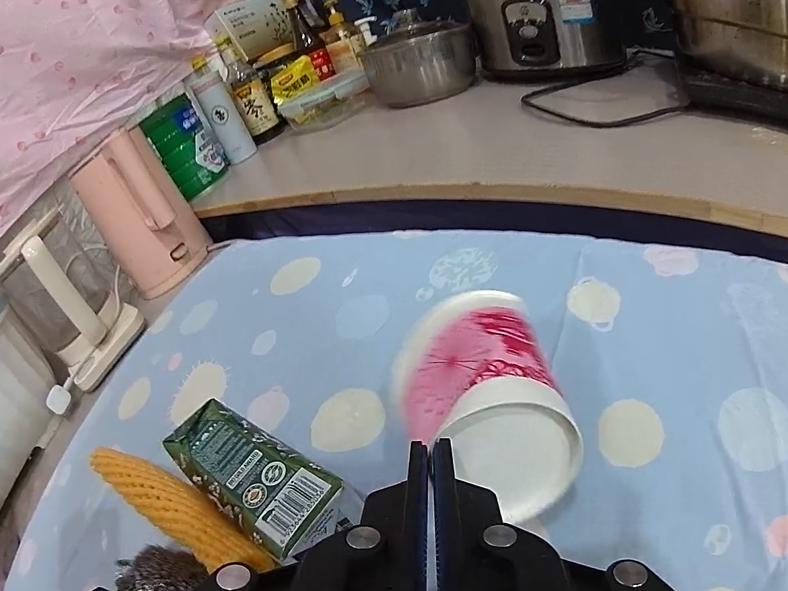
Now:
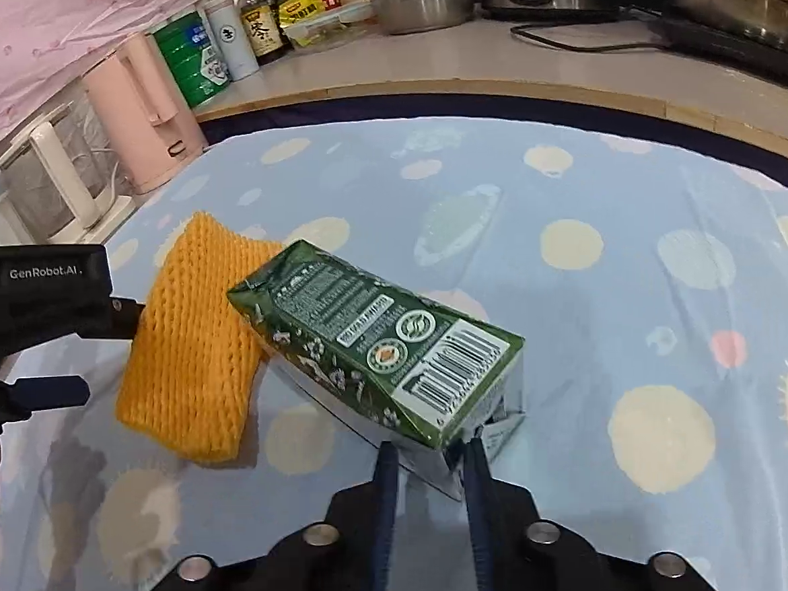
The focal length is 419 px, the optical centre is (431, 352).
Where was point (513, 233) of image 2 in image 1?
hidden
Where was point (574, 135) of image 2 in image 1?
[615, 255]
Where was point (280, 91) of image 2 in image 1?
[281, 187]
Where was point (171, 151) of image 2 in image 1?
[174, 255]
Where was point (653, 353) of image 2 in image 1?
[710, 558]
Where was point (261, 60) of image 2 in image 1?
[258, 139]
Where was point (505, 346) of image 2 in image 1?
out of view
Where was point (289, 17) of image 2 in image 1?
[282, 90]
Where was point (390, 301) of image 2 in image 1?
out of view
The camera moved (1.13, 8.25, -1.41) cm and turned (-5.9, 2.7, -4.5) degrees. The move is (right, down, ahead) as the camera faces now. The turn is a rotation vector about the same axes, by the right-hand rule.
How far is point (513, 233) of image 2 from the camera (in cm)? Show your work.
In image 1: hidden, so can't triangulate
Depth ~ 21.7 cm
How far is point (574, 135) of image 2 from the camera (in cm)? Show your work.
In image 1: (615, 255)
Lens distortion: too large to triangulate
Depth ~ 27.4 cm
